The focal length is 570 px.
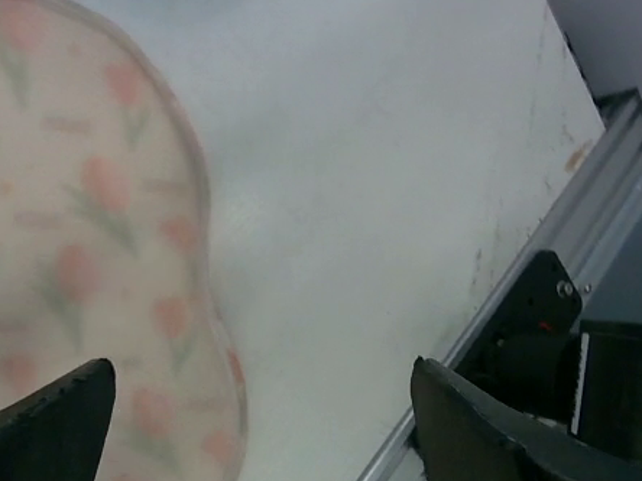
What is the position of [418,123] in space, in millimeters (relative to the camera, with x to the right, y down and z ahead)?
(68, -82, 402)

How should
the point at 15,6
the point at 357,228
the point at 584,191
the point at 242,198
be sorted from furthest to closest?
the point at 584,191
the point at 357,228
the point at 242,198
the point at 15,6

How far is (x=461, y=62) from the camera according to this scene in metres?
0.43

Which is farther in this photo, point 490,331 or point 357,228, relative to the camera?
point 490,331

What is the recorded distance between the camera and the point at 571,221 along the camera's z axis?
0.49 m

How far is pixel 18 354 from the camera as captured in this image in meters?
0.26

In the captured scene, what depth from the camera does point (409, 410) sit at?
394mm

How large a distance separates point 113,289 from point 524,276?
0.32 metres

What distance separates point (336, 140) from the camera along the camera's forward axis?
0.36 meters

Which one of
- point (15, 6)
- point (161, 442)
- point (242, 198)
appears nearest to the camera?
point (15, 6)

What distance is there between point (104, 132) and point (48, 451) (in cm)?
21.2

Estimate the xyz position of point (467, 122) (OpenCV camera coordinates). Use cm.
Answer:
(10.9, -8.8, 43.0)

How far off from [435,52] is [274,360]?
9.70 inches

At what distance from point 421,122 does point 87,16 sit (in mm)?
225

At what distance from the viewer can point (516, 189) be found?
0.46 meters

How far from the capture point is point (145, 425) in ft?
0.95

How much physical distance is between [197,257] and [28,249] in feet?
0.28

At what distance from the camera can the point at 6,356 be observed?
254mm

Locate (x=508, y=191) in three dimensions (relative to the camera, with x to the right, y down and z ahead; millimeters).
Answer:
(149, -39, 456)

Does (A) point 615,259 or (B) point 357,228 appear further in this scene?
(A) point 615,259

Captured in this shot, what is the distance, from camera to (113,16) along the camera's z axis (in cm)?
28.7

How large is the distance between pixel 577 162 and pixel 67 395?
497 mm

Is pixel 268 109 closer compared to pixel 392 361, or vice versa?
pixel 268 109
